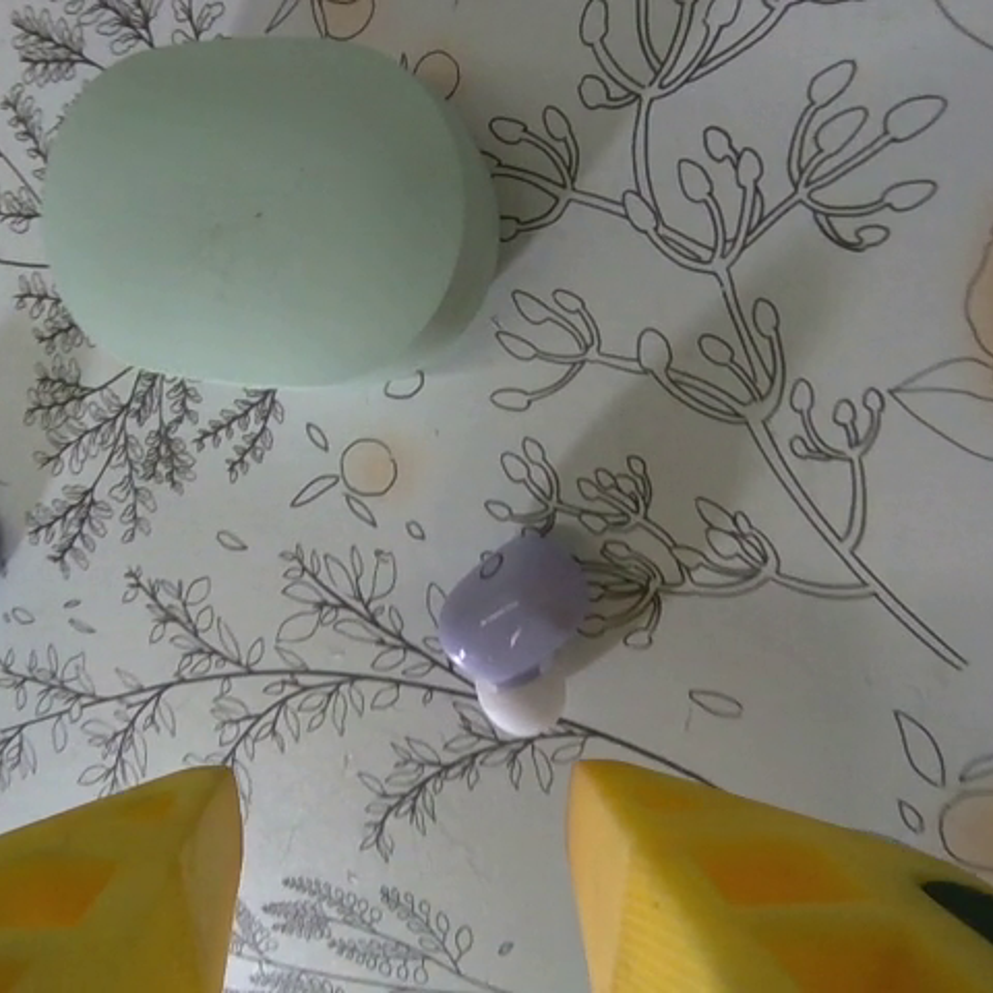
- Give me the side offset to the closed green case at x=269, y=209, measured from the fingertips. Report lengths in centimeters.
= left by 1.5
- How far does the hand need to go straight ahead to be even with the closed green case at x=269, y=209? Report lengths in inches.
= 1.1
